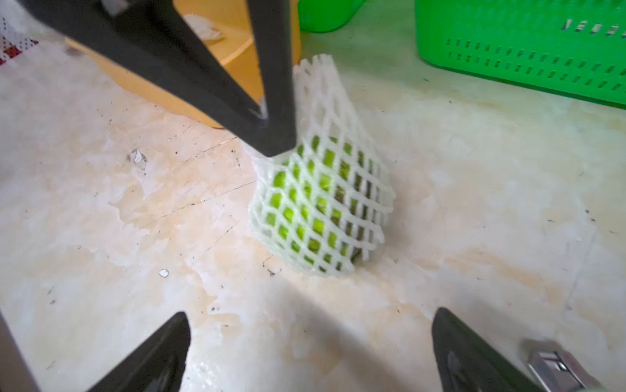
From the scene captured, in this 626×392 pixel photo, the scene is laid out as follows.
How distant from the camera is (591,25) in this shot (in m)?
0.156

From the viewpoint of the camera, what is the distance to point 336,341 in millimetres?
144

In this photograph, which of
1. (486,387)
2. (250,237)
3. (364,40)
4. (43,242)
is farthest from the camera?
(364,40)

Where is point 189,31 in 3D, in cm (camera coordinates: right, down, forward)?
(-4.7, -5.9, 9.1)

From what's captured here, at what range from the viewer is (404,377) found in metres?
0.133

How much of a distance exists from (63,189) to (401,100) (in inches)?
13.18

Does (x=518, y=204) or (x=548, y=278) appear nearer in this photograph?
(x=548, y=278)

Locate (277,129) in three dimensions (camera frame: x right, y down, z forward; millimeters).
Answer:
(-15, -26, 101)

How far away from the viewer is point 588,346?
130mm

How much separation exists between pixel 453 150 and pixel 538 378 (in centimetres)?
13.6

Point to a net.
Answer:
(323,85)

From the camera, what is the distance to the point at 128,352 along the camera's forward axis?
0.507 ft

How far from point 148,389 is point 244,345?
72mm

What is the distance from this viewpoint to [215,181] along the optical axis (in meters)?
0.212

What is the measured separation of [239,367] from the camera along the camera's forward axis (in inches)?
5.66

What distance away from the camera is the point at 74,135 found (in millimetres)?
271

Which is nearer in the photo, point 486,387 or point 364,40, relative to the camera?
point 486,387

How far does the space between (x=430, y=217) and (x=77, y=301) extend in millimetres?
258
